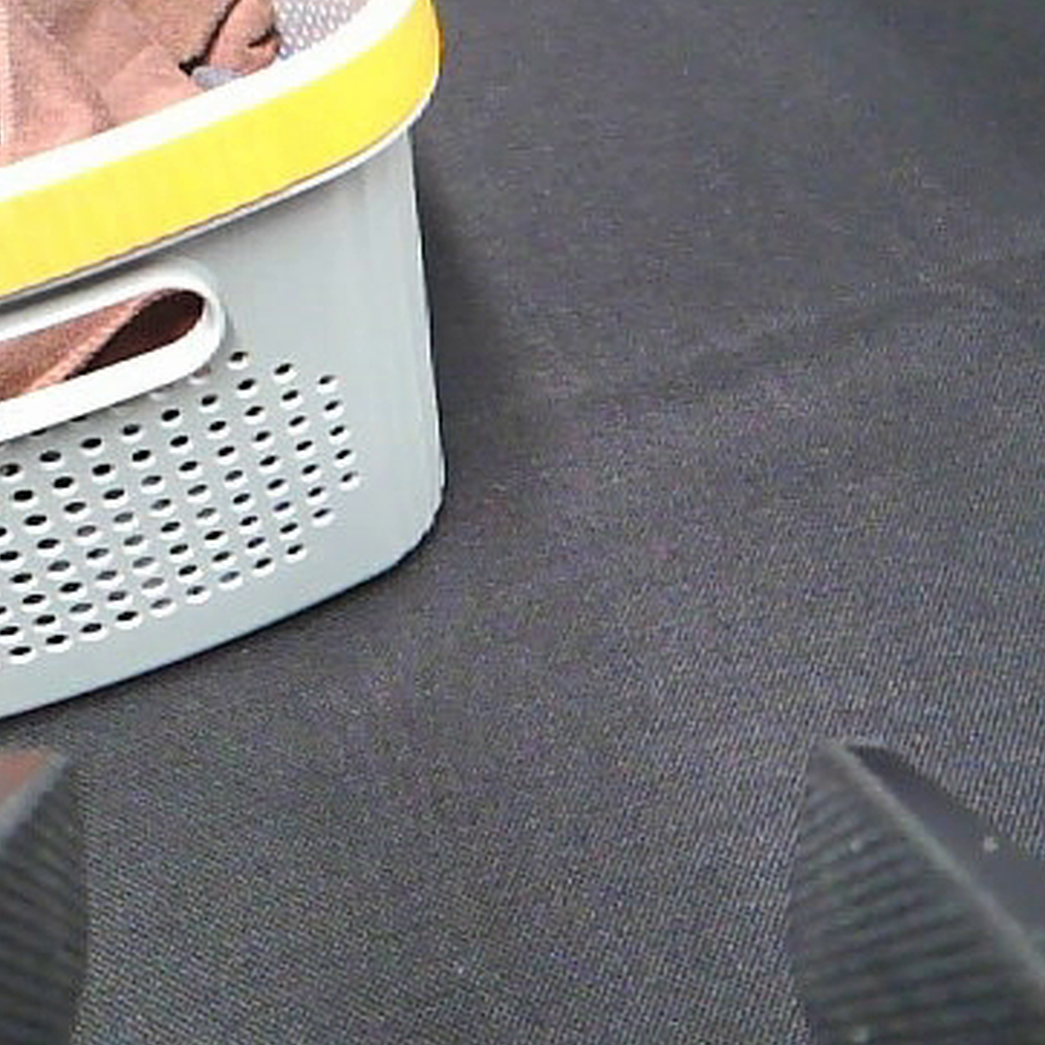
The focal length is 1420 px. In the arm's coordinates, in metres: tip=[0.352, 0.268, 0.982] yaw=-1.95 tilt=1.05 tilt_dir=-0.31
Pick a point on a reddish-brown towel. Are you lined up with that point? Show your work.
Reddish-brown towel: at (64, 24)
Spot straight below the gripper: below the picture
Offset right in the picture ≈ -0.146 m
Offset up in the picture ≈ 0.393 m
Picture right, in the arm's axes = (cos(yaw), sin(yaw)) = (cos(-1.95), sin(-1.95)) = (-0.370, -0.929)
Picture up, in the arm's axes = (-sin(yaw), cos(yaw)) = (0.929, -0.370)
Move = offset right × picture right + offset up × picture up = -0.146 × (-0.370, -0.929) + 0.393 × (0.929, -0.370) = (0.419, -0.010) m
Goal = tip + move = (0.352, 0.268) + (0.419, -0.010) = (0.771, 0.258) m
Distance to move = √(0.419² + (-0.010)²) = 0.419 m
Lined up (within 0.02 m)? 0.419 ≥ 0.02, so no
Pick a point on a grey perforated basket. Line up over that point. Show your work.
Grey perforated basket: at (93, 538)
Spot straight below the gripper: below the picture
Offset right in the picture ≈ -0.106 m
Offset up in the picture ≈ 0.172 m
Picture right, in the arm's axes = (cos(yaw), sin(yaw)) = (cos(-1.95), sin(-1.95)) = (-0.370, -0.929)
Picture up, in the arm's axes = (-sin(yaw), cos(yaw)) = (0.929, -0.370)
Move = offset right × picture right + offset up × picture up = -0.106 × (-0.370, -0.929) + 0.172 × (0.929, -0.370) = (0.199, 0.035) m
Goal = tip + move = (0.352, 0.268) + (0.199, 0.035) = (0.551, 0.303) m
Distance to move = √(0.199² + 0.035²) = 0.202 m
Lined up already (within 0.02 m)? 0.202 ≥ 0.02, so no
